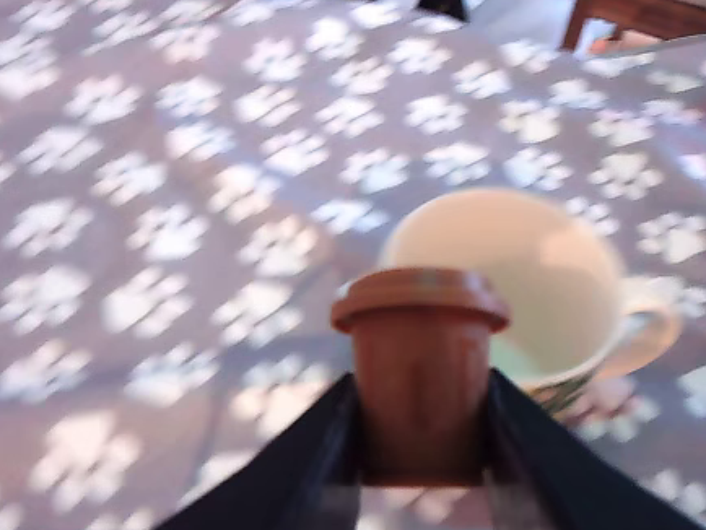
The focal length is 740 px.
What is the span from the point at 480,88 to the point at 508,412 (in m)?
0.354

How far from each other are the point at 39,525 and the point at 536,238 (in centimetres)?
20.1

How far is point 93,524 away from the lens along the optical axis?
263 mm

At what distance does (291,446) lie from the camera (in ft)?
0.339

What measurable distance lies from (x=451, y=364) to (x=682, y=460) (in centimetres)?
21.9

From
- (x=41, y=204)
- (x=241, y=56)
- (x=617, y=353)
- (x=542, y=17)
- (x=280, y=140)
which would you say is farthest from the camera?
(x=542, y=17)

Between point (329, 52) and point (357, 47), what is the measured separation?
0.019 meters

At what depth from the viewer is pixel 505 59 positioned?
457mm

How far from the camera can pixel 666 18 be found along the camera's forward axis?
41.32 inches

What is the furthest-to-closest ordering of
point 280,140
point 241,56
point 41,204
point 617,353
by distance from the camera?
point 241,56 → point 280,140 → point 41,204 → point 617,353

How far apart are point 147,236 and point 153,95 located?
4.14 inches

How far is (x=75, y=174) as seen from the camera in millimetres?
370

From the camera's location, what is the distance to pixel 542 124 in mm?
418

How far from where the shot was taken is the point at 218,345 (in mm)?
312

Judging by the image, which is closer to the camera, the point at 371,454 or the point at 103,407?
the point at 371,454

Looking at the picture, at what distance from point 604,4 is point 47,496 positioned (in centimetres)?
104.1

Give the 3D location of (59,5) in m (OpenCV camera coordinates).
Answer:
(-0.181, -0.161, 0.460)

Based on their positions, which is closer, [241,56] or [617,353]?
[617,353]

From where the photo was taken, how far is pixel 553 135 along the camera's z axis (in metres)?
0.412

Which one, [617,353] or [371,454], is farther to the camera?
[617,353]

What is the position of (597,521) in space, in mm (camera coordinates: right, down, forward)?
(27, 28, 82)

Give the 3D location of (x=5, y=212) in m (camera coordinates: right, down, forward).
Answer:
(-0.161, -0.025, 0.352)

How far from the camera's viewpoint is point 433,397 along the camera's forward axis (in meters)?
0.112
